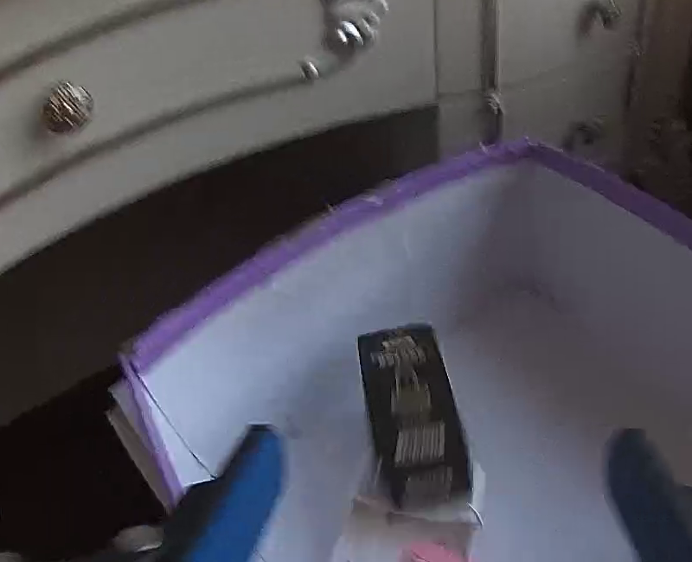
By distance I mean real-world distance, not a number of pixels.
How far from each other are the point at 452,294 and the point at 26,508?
0.856m

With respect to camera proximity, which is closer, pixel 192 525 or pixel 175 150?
pixel 192 525

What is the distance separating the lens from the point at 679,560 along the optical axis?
69mm

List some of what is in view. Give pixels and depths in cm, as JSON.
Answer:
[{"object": "cream dresser", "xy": [246, 39], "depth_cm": 27.3}, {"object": "dark carton", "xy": [414, 419], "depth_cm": 22.6}, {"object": "purple storage box", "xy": [683, 312], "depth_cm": 23.3}]

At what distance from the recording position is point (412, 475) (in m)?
0.211

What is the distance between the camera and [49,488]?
77.2cm

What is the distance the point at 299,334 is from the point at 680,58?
0.477 m

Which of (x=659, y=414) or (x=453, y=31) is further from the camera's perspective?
(x=453, y=31)

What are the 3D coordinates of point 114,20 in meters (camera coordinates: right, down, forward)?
(-0.124, -0.131, 0.233)

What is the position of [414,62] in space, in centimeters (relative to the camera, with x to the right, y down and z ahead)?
(4.0, -13.8, 31.7)

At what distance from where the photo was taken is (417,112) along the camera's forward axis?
1.134 feet

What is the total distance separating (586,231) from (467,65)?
0.458 ft

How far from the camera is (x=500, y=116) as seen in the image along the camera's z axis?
357 mm

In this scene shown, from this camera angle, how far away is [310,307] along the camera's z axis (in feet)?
0.859

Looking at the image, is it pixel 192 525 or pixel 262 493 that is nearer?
pixel 192 525

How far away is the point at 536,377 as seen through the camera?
0.296 metres

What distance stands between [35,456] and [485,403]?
33.57 inches

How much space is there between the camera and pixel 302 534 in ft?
0.838
